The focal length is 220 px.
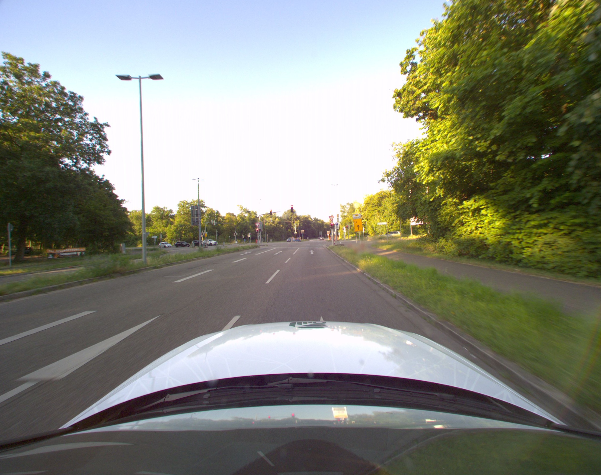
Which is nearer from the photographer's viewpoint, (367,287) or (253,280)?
(367,287)

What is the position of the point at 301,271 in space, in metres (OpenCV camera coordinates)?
(-0.15, 1.51, 9.83)

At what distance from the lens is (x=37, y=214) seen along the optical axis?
722 inches

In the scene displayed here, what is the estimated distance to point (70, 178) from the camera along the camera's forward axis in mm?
20966

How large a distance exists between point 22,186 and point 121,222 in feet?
40.4

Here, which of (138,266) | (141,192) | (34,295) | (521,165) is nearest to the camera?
(34,295)

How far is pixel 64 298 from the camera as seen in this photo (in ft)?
19.7

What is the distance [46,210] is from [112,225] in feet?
29.8

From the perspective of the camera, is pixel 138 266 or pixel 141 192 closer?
pixel 138 266

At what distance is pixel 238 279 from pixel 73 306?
421 cm

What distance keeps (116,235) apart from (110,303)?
30.0 meters

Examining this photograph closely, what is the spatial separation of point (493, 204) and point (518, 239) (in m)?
1.75

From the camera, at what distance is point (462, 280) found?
5.40 metres

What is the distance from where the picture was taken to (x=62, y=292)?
679 cm

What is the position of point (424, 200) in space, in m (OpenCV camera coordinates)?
(7.50, -2.19, 14.12)

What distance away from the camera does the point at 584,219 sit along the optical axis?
6.74m

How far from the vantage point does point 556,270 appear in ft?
22.6

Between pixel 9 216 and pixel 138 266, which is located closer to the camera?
pixel 138 266

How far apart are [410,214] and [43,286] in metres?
20.2

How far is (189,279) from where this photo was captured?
27.5ft

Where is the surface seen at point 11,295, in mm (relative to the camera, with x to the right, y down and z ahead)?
(-7804, 1563, 5975)

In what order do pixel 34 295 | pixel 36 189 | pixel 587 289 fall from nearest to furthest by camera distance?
pixel 587 289, pixel 34 295, pixel 36 189

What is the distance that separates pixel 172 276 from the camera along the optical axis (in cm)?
900
